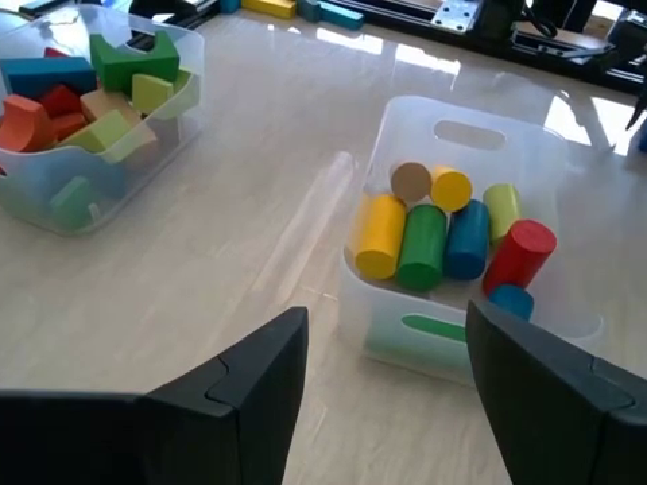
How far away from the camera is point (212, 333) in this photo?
0.282 metres

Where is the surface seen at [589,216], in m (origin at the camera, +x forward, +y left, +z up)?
(0.396, -0.246, 0.024)

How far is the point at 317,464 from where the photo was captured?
0.236 m

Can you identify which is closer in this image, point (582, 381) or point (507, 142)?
point (582, 381)

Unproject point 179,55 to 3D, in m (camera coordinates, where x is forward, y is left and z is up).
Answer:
(0.370, 0.121, 0.157)

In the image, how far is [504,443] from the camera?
8.4 centimetres

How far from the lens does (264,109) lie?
0.457 metres

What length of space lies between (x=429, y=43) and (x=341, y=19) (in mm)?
126

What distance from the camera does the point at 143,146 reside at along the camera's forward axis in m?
0.345

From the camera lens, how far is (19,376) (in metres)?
0.252

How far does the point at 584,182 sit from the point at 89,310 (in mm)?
449

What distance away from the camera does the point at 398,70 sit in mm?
544

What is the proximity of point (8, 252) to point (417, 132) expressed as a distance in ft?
1.022

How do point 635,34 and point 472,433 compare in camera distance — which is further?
point 635,34

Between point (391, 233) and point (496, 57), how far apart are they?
425 mm

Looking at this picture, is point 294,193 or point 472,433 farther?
point 294,193

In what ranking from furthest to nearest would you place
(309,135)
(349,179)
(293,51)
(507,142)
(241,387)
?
1. (293,51)
2. (309,135)
3. (349,179)
4. (507,142)
5. (241,387)

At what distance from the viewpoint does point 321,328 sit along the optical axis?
0.957ft

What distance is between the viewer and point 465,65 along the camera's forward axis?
1.874ft

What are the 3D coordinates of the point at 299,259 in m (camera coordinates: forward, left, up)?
(0.329, 0.018, -0.013)

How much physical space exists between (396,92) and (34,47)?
0.358 m

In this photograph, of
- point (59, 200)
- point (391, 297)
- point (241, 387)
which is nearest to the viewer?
point (241, 387)

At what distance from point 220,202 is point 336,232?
3.88 inches
